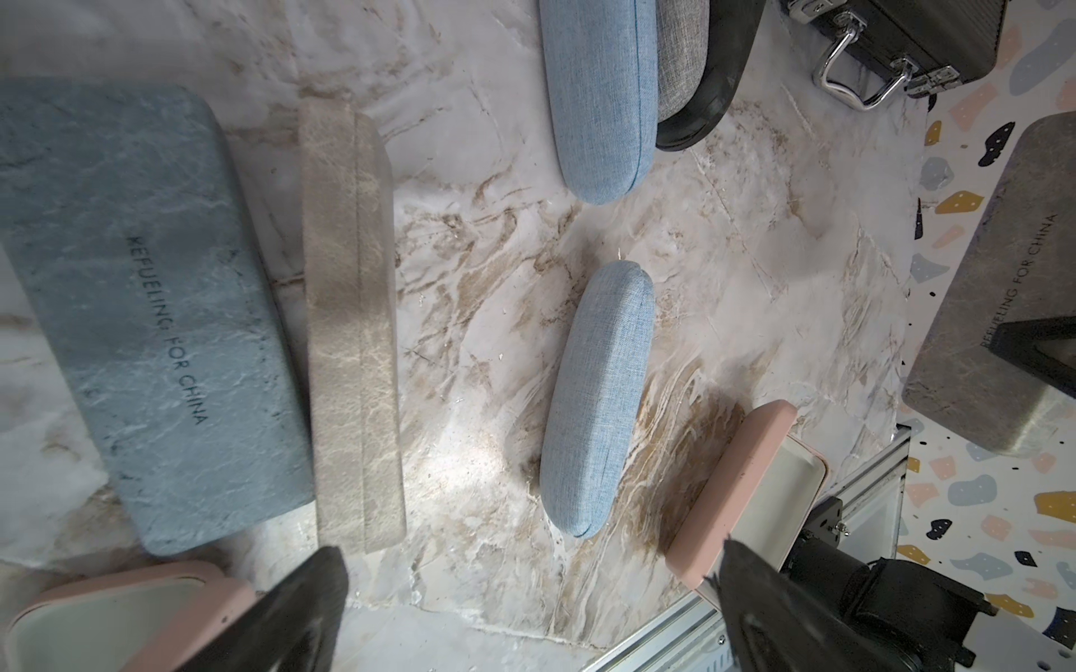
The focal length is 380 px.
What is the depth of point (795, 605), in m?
0.070
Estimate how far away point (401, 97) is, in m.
0.192
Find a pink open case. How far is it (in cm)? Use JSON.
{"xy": [739, 483], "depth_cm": 29.1}
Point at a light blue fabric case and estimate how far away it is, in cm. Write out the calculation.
Pixel: (596, 395)
Endpoints: (564, 533), (628, 261)
Apparent span = sqrt((628 - 564)^2 + (533 - 261)^2) = 279 px
Physical span: about 15.5 cm
Depth = focal length * physical span / apparent span = 380 * 15.5 / 279 = 21.1 cm
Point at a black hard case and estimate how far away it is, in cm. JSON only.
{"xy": [908, 35], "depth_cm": 31.9}
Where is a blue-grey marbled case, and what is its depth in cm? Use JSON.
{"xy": [157, 326], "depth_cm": 13.7}
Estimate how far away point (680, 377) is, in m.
0.318
